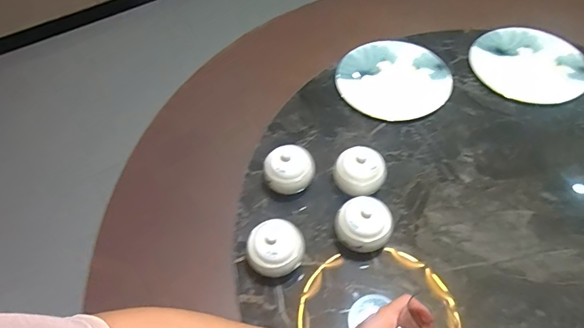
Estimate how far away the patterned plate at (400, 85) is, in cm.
100.4
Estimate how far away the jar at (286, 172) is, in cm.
81.7
